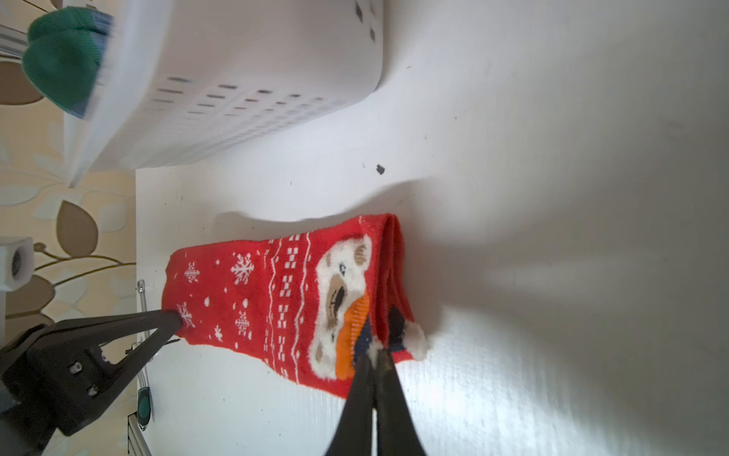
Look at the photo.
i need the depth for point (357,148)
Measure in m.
Approximately 0.145 m.

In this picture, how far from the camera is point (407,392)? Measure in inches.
Approximately 5.1 in.

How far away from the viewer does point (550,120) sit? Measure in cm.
Approximately 9.2 cm.

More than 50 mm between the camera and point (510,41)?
Yes.

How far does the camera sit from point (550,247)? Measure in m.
Approximately 0.093 m.

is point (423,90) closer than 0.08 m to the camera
No.

